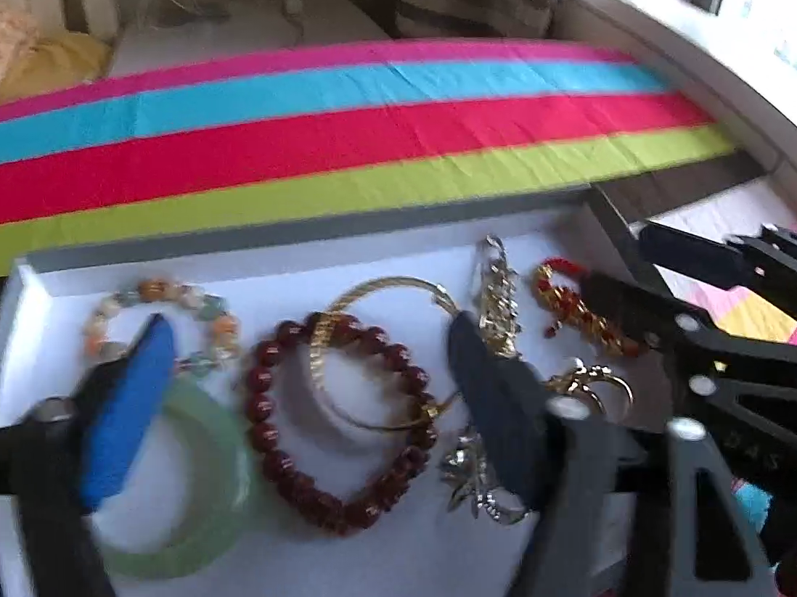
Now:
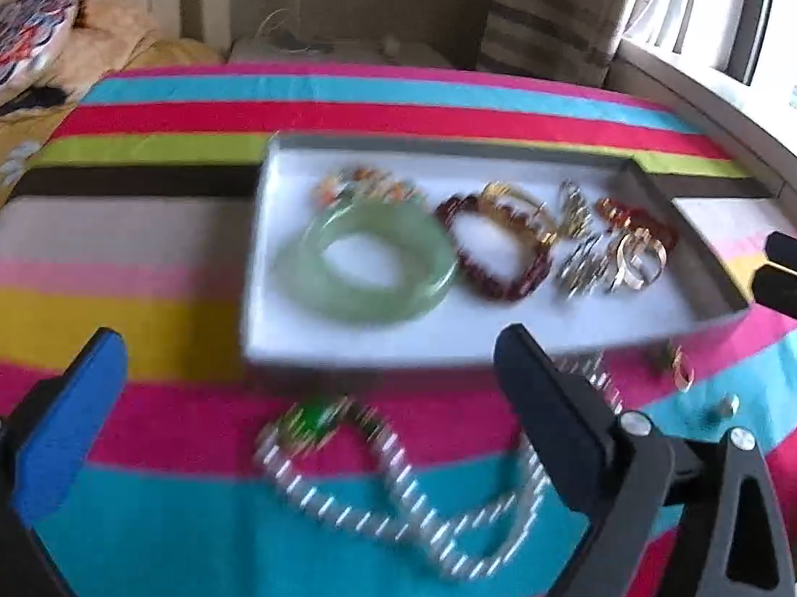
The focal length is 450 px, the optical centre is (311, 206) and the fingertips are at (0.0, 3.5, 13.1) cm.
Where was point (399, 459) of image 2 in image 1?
out of view
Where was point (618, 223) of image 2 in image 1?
[566, 311]
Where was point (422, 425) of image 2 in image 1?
out of view
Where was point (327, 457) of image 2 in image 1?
out of view
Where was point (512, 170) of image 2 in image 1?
[397, 243]
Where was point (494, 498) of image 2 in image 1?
out of view
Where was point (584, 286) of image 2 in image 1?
[481, 490]
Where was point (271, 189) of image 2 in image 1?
[15, 350]
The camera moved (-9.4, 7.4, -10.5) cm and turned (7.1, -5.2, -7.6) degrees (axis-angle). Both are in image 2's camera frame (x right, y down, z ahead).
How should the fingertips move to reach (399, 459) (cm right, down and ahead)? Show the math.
Same point in image 1: out of view, so can't triangulate
Estimated depth ≈ 14.7 cm
Right of the camera ≈ 3.3 cm
Down from the camera ≈ 9.5 cm
From the fingertips = (right, down, depth) - fingertips = (3.3, 9.5, 14.7) - (0.0, 3.5, 13.1) = (3.3, 6.0, 1.6) cm
Would the fingertips close on that exact spot? no
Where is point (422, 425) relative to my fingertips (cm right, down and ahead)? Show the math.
Same point in image 1: out of view, so can't triangulate
Estimated depth ≈ 16.1 cm
Right of the camera ≈ 4.5 cm
Down from the camera ≈ 8.8 cm
From the fingertips = (right, down, depth) - fingertips = (4.5, 8.8, 16.1) - (0.0, 3.5, 13.1) = (4.5, 5.3, 3.0) cm
Would the fingertips close on that exact spot? no
